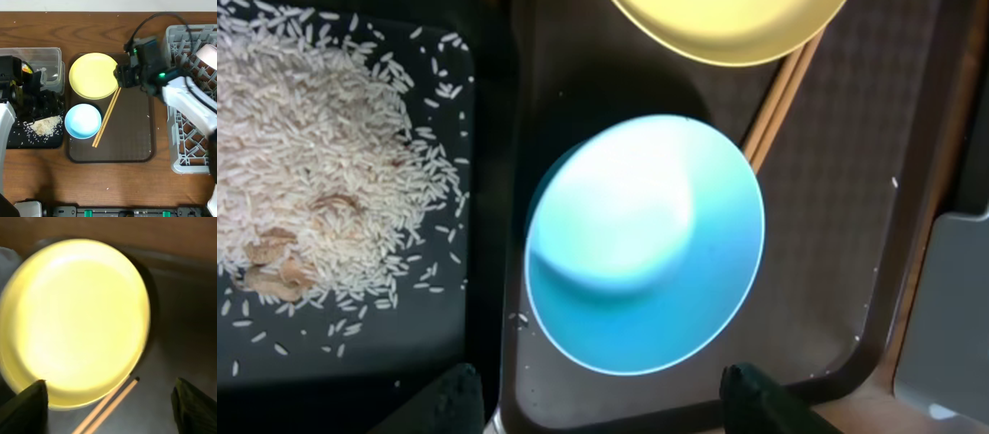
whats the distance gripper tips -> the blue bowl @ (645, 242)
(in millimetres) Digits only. 164
